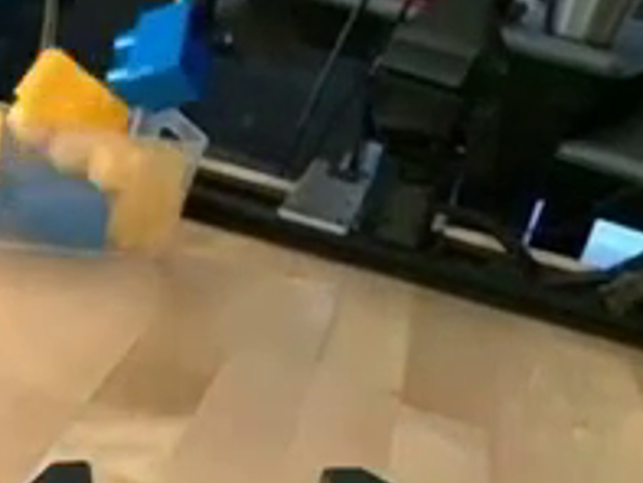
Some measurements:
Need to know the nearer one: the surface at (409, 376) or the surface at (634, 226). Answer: The surface at (409, 376)
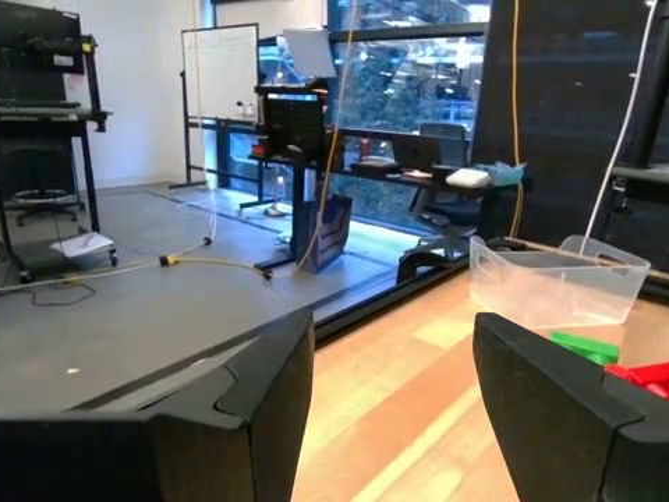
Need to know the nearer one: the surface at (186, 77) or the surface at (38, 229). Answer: The surface at (38, 229)
